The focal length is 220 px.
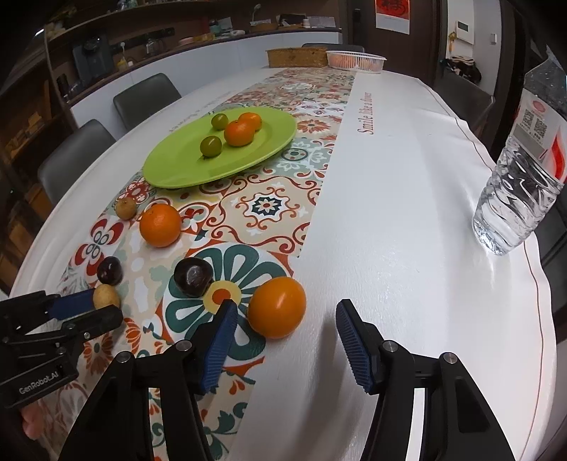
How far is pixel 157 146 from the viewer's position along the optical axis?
0.900 feet

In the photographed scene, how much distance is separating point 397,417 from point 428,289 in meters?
0.120

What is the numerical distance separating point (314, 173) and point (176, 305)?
17.9 cm

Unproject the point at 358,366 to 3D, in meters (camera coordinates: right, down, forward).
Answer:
(0.029, 0.050, 0.077)

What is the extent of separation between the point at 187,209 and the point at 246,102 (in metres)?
0.347

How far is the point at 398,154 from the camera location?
0.238 m

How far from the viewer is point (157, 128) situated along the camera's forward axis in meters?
0.402

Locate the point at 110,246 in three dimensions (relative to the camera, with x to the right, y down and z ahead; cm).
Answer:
(-20.0, 0.3, 18.8)

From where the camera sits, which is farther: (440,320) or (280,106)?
(280,106)

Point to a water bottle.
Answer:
(521, 177)

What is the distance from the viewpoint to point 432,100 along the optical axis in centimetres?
42.6

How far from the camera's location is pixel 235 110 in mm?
318

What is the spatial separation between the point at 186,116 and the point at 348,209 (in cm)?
45.6

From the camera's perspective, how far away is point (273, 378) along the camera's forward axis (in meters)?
0.112

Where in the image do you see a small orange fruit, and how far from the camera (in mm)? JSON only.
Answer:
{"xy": [276, 306], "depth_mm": 112}

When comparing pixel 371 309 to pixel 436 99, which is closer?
pixel 371 309

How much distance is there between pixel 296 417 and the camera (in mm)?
97

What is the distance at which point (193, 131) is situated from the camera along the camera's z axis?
0.989 ft

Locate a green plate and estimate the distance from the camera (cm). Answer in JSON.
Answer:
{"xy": [177, 170], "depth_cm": 24.1}

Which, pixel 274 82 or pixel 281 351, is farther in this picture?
pixel 274 82
